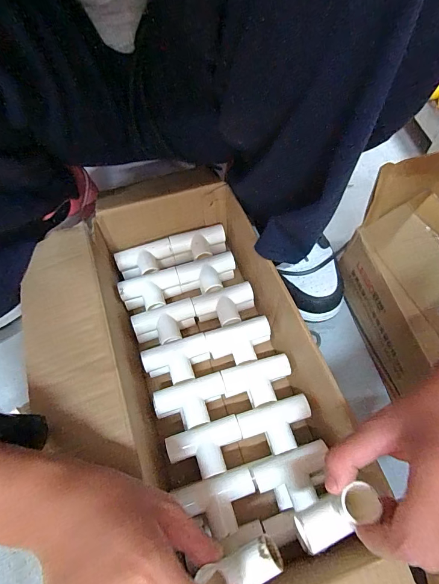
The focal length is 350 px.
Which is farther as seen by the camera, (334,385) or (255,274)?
(255,274)

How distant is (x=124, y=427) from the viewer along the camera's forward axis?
0.897 feet

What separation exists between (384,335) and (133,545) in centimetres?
30.7

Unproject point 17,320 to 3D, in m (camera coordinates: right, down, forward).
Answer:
(-0.268, 0.039, 0.464)

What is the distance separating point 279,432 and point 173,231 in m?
0.28

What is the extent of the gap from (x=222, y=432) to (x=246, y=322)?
0.391 ft

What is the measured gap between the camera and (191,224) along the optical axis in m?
0.45

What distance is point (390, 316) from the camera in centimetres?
35.6

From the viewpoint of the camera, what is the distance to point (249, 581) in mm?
223

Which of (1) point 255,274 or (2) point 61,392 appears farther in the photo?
(1) point 255,274

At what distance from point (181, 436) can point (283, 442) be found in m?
0.10

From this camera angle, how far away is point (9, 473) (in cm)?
19.4

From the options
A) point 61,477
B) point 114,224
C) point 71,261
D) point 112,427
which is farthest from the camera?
point 114,224

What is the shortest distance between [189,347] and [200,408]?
6.6 cm

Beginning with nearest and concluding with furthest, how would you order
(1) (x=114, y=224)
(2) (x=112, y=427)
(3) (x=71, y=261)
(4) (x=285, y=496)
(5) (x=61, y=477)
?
(5) (x=61, y=477) < (2) (x=112, y=427) < (4) (x=285, y=496) < (3) (x=71, y=261) < (1) (x=114, y=224)

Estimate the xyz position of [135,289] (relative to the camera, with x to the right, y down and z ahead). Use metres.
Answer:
(-0.098, -0.002, 0.410)

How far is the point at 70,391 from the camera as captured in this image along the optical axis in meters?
0.29

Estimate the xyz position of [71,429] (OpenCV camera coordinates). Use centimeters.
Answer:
(-12.1, 11.2, 28.1)

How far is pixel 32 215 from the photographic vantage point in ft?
1.31

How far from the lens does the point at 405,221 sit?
0.37 m

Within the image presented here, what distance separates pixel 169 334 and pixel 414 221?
11.29 inches

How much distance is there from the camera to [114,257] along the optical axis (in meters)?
0.43
